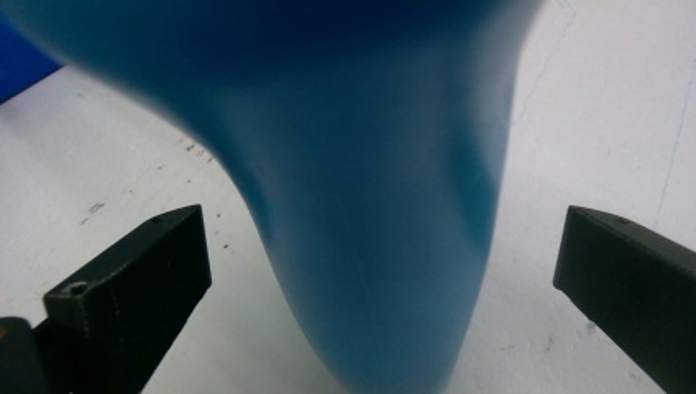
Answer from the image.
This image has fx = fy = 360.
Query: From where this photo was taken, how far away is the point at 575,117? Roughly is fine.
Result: Around 8 inches.
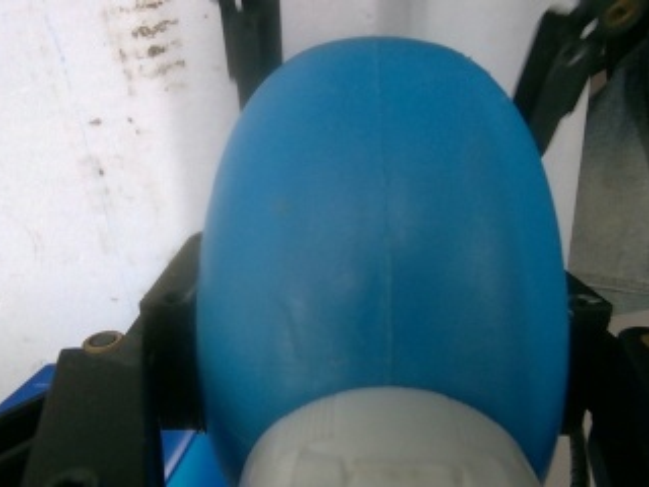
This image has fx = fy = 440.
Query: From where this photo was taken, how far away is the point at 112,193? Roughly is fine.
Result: Around 11 inches.
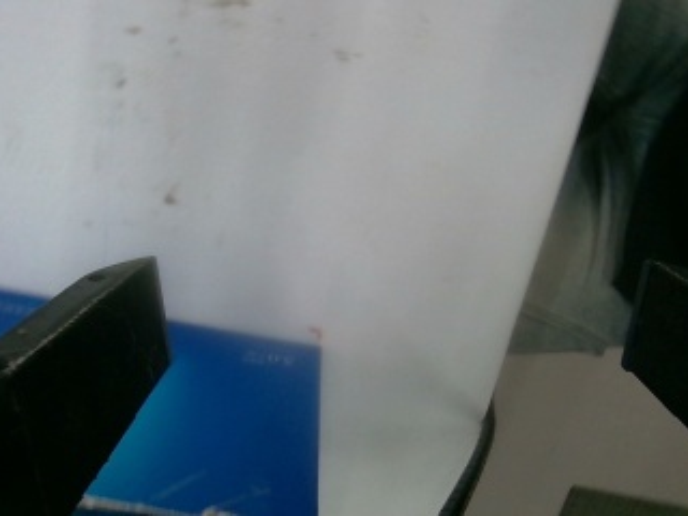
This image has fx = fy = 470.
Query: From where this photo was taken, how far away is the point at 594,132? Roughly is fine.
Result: Around 19 inches.
